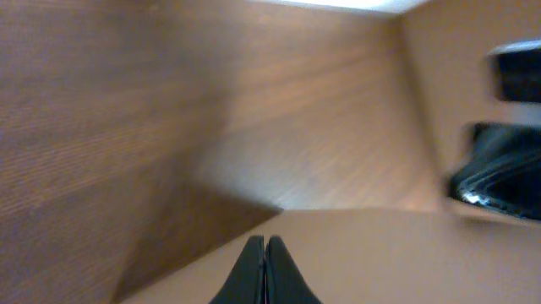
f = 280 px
Is the surface at (x=165, y=83) farther from the camera than the surface at (x=109, y=280), or is it the other way around? surface at (x=165, y=83)
At what distance from the camera does the surface at (x=133, y=23) appear in millimetres? Digits only. 225
If I'm looking through this camera, how far away is the surface at (x=172, y=282) in millimetres? Digits only. 208
Check which of the surface at (x=154, y=31) and the surface at (x=512, y=68) is farther from the camera. surface at (x=154, y=31)
From the camera, how far is the surface at (x=14, y=110) in millimetres? Digits only. 166
